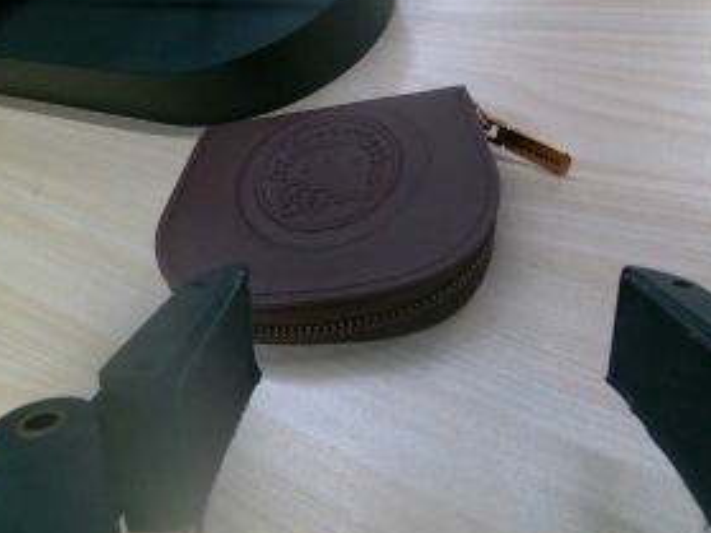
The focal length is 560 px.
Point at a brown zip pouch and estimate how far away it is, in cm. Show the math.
Location: (342, 195)
Edge pixels: (159, 254), (499, 199)
Size in the image = √((499 − 159)² + (254 − 199)²) = 344 px
Actual size ≈ 10.4 cm
Depth = focal length × actual size ÷ size in the image = 560 × 10.4 ÷ 344 = 16.9 cm
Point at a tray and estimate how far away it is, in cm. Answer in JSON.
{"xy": [169, 42], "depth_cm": 30.1}
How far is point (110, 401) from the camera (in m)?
0.065
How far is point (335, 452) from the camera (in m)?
0.152
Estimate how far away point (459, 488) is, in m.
0.139
